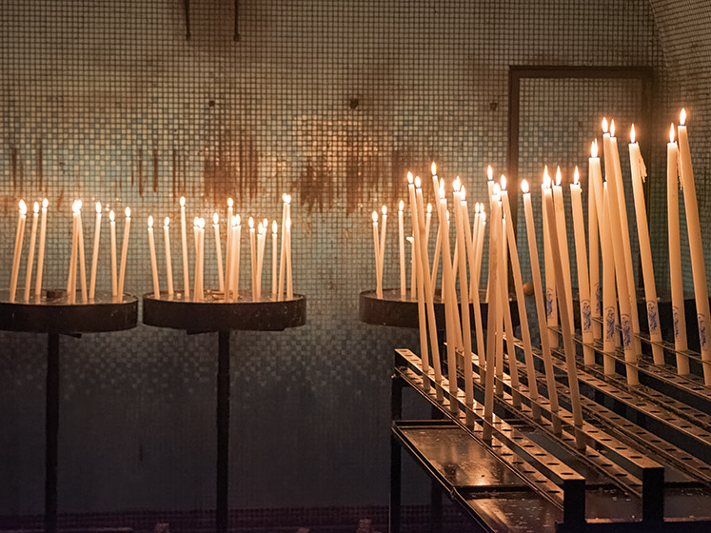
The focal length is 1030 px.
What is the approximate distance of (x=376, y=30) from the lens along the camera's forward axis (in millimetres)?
4228

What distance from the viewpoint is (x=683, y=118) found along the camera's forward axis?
79.0 inches

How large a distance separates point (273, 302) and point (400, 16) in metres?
1.55

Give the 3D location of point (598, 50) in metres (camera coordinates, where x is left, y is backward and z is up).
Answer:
(-1.02, -4.32, 0.90)

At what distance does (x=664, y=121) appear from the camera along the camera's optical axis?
429 centimetres

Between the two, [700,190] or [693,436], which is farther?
[700,190]

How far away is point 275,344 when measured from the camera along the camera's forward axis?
4297 mm

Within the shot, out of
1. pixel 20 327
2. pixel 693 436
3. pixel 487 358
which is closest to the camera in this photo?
pixel 693 436

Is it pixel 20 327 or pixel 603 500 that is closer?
pixel 603 500

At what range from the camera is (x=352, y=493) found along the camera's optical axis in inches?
172

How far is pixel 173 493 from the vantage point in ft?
14.0

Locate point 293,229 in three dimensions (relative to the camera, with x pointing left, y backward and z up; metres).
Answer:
(0.26, -4.26, 0.15)

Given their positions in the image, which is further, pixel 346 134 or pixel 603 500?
pixel 346 134

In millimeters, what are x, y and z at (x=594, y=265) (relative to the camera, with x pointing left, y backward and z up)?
(-539, -2324, 3)

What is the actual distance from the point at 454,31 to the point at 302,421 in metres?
1.75

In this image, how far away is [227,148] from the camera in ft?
13.8

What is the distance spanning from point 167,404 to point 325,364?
682 mm

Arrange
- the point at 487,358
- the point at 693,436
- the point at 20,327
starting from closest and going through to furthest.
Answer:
the point at 693,436
the point at 487,358
the point at 20,327

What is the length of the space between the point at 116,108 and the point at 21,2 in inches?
21.6

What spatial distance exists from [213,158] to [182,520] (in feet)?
4.95

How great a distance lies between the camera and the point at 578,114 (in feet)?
14.2

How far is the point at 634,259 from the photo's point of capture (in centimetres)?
440

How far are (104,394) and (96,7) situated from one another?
1.57 metres
